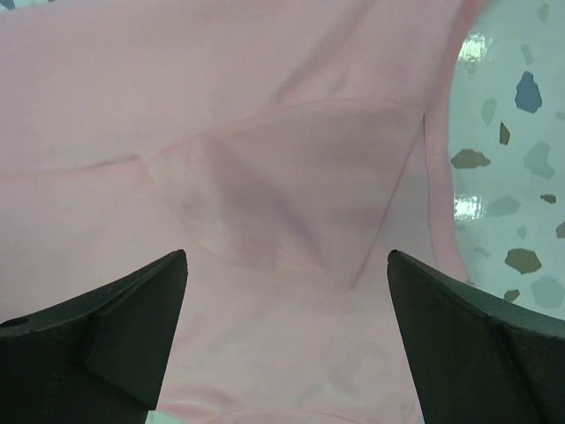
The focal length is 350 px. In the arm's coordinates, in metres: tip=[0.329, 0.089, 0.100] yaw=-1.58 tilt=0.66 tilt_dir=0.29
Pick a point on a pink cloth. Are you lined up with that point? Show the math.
Pink cloth: at (244, 134)
Going straight down, the gripper lands at: (317, 211)
Error right in the picture ≈ -0.048 m
Error up in the picture ≈ 0.051 m
Picture right, in the arm's axes = (cos(yaw), sin(yaw)) = (cos(-1.58), sin(-1.58)) = (-0.009, -1.000)
Picture up, in the arm's axes = (-sin(yaw), cos(yaw)) = (1.000, -0.009)
Move = error right * picture right + error up * picture up = -0.048 * (-0.009, -1.000) + 0.051 * (1.000, -0.009) = (0.051, 0.048) m
New position = tip + move = (0.329, 0.089) + (0.051, 0.048) = (0.380, 0.137) m
Distance to move = sqrt(0.051^2 + 0.048^2) = 0.070 m
Lined up (within 0.02 m)? 0.070 >= 0.02, so no
